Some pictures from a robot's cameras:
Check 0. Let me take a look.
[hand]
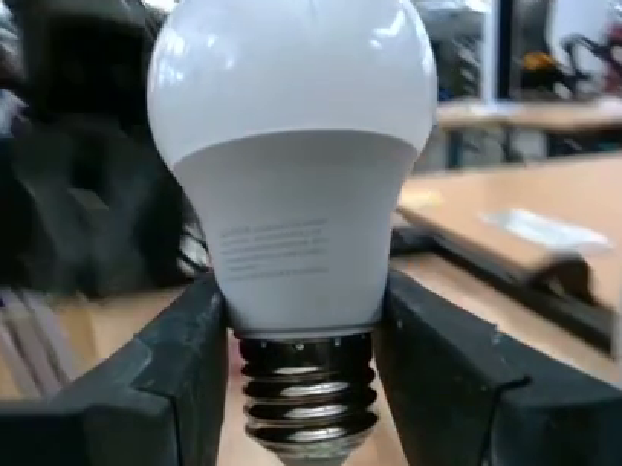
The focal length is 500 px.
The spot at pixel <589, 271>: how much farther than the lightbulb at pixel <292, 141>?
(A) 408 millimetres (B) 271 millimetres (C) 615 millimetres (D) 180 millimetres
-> (A) 408 millimetres
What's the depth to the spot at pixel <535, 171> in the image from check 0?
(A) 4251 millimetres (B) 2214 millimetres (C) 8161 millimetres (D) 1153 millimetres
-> (D) 1153 millimetres
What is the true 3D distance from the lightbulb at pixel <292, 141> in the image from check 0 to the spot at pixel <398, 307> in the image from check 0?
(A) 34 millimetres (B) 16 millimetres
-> (A) 34 millimetres
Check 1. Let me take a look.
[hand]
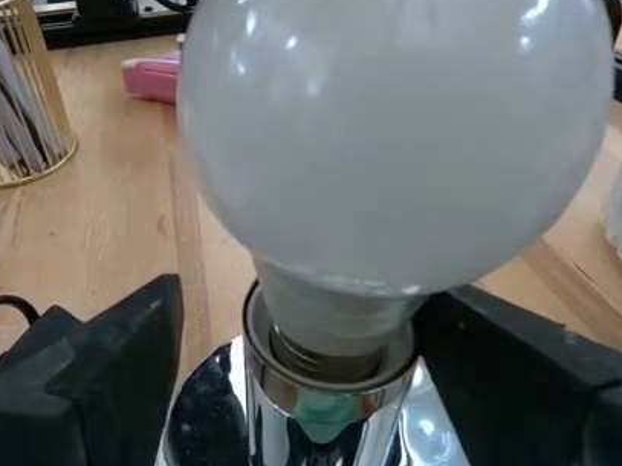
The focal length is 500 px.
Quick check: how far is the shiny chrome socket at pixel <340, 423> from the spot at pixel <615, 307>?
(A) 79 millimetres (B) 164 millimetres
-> (B) 164 millimetres
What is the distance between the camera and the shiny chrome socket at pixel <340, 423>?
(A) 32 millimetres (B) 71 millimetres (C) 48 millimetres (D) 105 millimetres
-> (D) 105 millimetres
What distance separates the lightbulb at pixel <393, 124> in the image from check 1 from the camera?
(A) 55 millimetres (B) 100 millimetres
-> (A) 55 millimetres
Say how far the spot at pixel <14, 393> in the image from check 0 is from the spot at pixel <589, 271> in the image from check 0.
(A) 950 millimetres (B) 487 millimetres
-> (B) 487 millimetres
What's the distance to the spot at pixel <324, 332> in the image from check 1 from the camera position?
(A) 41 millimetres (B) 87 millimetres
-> (B) 87 millimetres
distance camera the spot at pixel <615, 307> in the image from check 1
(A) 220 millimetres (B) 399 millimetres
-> (A) 220 millimetres
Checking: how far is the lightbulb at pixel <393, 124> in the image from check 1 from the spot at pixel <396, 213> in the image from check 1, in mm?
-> 10 millimetres
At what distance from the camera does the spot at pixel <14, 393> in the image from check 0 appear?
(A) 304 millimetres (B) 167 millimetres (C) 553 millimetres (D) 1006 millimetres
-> (A) 304 millimetres
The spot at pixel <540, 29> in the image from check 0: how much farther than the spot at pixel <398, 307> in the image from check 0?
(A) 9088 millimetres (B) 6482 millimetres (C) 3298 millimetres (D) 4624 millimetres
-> (C) 3298 millimetres
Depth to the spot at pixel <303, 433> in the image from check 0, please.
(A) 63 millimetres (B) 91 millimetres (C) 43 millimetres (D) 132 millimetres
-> (B) 91 millimetres
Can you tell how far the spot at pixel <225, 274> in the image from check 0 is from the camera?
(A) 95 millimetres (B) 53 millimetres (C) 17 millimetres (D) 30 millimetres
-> (A) 95 millimetres
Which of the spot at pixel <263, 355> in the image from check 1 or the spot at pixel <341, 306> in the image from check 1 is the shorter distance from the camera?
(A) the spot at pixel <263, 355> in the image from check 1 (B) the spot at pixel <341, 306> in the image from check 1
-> (B) the spot at pixel <341, 306> in the image from check 1
